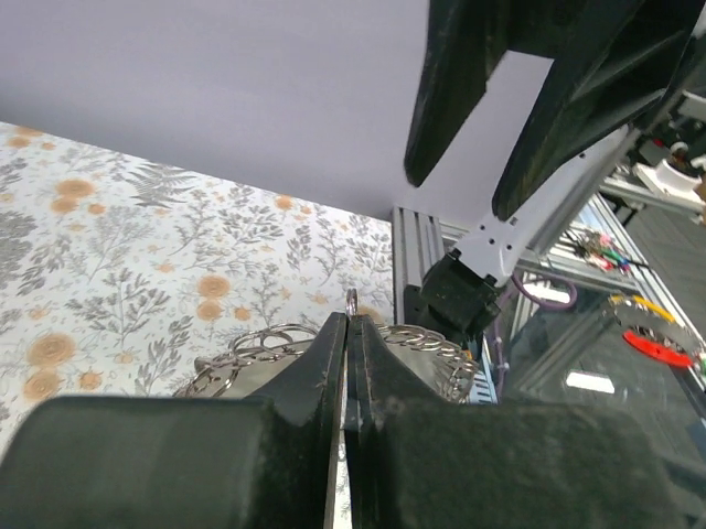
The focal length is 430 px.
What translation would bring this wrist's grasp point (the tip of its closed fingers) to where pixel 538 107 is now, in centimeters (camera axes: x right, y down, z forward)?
(5.7, -6.6, -2.6)

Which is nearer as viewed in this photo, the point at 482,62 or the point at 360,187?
the point at 482,62

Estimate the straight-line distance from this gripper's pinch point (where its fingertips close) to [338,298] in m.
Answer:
0.45

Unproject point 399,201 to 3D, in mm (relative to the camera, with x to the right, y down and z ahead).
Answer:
(82, -129, 798)

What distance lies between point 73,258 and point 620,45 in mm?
578

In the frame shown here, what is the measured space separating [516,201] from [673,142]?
1.45m

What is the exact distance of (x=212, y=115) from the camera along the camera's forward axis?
701 millimetres

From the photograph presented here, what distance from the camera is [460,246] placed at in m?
0.47

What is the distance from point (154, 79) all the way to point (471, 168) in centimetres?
53.8

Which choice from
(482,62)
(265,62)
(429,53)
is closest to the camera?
(429,53)

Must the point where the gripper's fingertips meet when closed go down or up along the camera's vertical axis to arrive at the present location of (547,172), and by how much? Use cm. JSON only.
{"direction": "up", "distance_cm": 5.0}

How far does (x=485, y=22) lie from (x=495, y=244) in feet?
1.07

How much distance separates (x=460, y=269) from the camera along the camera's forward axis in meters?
0.47

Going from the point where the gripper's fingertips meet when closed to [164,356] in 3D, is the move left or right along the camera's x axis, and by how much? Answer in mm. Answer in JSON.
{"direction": "left", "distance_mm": 201}

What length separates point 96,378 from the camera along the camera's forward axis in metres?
0.42

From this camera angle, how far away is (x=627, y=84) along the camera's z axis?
147 millimetres

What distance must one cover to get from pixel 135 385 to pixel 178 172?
39.6 centimetres

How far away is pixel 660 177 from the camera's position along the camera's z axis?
4.000 ft

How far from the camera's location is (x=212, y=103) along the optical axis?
688 millimetres

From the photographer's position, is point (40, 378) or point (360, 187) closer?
point (40, 378)

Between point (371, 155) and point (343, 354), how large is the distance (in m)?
0.67

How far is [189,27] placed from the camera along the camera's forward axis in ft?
2.02

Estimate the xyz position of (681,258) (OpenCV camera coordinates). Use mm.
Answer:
(2316, -85, 3015)

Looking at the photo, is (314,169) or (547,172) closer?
(547,172)

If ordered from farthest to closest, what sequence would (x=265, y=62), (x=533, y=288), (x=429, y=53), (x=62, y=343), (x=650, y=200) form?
(x=650, y=200)
(x=533, y=288)
(x=265, y=62)
(x=62, y=343)
(x=429, y=53)

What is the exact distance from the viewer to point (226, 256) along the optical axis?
592 millimetres

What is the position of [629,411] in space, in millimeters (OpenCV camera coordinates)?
(383, 198, 593)
